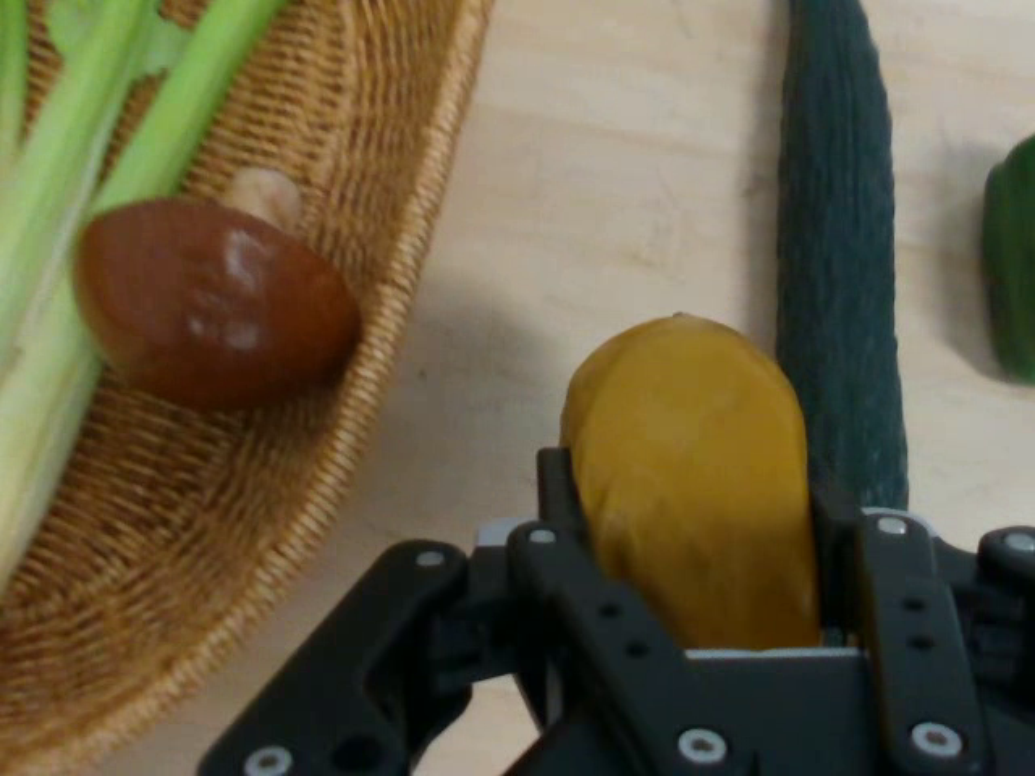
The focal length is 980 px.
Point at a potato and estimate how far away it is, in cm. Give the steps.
Location: (692, 474)
Endpoints: (577, 492), (806, 475)
Size in the image = √((806 − 577)² + (492 − 475)²) = 230 px
True size ≈ 3.9 cm
Depth = focal length × true size ÷ size in the image = 980 × 3.9 ÷ 230 = 16.6 cm
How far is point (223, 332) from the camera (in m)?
0.249
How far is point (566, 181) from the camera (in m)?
0.329
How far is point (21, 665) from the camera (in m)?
0.277
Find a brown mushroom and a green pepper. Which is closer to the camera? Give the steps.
Brown mushroom: at (209, 298), depth ≈ 24.6 cm
Green pepper: at (1009, 259), depth ≈ 31.2 cm
Compare the depths: 24.6 < 31.2
Answer: brown mushroom
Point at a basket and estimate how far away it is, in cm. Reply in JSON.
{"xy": [348, 437], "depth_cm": 24.7}
